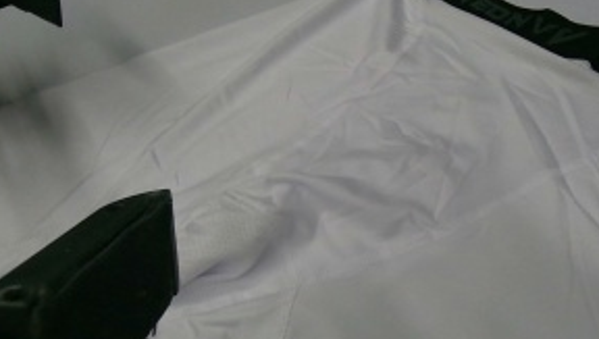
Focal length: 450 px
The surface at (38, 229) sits 10.8 inches from the camera.
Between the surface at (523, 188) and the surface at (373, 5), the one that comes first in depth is the surface at (523, 188).
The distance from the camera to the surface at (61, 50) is 15.6 inches.
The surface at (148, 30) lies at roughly 15.5 inches from the camera.
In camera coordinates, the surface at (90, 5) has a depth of 17.4 inches.
